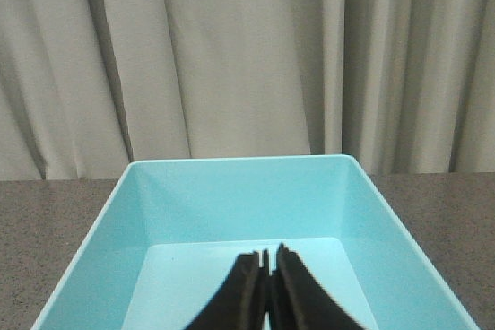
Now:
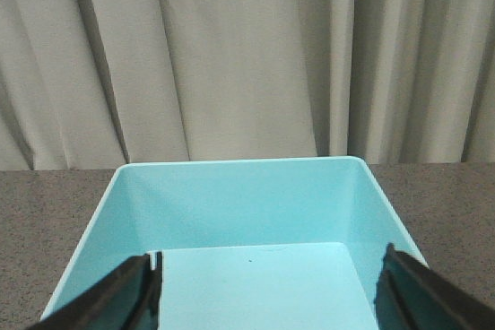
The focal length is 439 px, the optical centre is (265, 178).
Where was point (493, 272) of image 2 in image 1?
[477, 261]
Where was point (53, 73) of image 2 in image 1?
[69, 88]
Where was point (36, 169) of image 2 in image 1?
[48, 178]
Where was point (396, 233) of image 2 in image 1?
[382, 212]
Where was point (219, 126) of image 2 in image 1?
[221, 138]
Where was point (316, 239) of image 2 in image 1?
[312, 234]
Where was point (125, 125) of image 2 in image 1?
[134, 136]
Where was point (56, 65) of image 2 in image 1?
[73, 80]
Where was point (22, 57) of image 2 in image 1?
[41, 74]
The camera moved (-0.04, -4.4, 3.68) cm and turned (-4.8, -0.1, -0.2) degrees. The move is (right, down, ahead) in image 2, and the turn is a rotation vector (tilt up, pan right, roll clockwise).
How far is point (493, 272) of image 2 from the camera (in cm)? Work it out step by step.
Match in image 1: (477, 261)
Lens distortion: small
Without the rotation = (477, 261) rotated by (4.8, 0.1, 0.2) degrees = (475, 224)
Parallax in y = 224 - 272 = -48 px
Pixels from centre = 224 - 178 = 46 px
Depth = (focal length · move down - pixels from centre · move ahead) / parallax = (439 · (-4.4) - 46 · 3.68) / (-48) = (-1931.6 - 169.28) / (-48) = -2100.88 / (-48) = 43.8 cm
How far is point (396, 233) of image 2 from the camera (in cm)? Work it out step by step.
Match in image 1: (382, 212)
Lens distortion: small
Without the rotation = (382, 212) rotated by (4.8, 0.1, 0.2) degrees = (382, 176)
Parallax in y = 176 - 233 = -57 px
Pixels from centre = 176 - 178 = -2 px
Depth = (focal length · move down - pixels from centre · move ahead) / parallax = (439 · (-4.4) - (-2) · 3.68) / (-57) = (-1931.6 - (-7.36)) / (-57) = -1924.24 / (-57) = 33.8 cm
